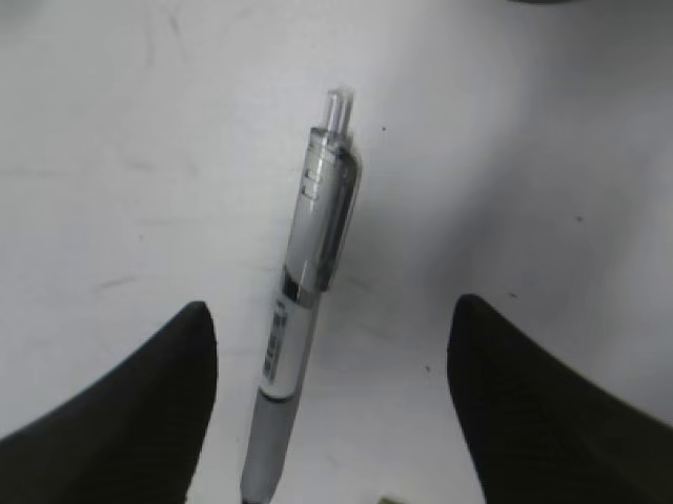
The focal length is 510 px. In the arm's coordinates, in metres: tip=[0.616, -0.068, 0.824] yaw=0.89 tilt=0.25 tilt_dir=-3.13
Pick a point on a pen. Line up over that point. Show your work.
Pen: at (305, 305)
Where the gripper would land: (353, 280)
Error right in the picture: about -0.014 m
Error up in the picture: about -0.006 m
Picture right, in the arm's axes = (cos(yaw), sin(yaw)) = (cos(0.89), sin(0.89)) = (0.629, 0.777)
Picture up, in the arm's axes = (-sin(yaw), cos(yaw)) = (-0.777, 0.629)
Move = error right * picture right + error up * picture up = -0.014 * (0.629, 0.777) + (-0.006) * (-0.777, 0.629) = (-0.004, -0.015) m
New position = tip + move = (0.616, -0.068) + (-0.004, -0.015) = (0.612, -0.083) m
Distance to move = sqrt((-0.004)^2 + (-0.015)^2) = 0.016 m
Lined up before moving (within 0.02 m)? 0.016 < 0.02, so yes
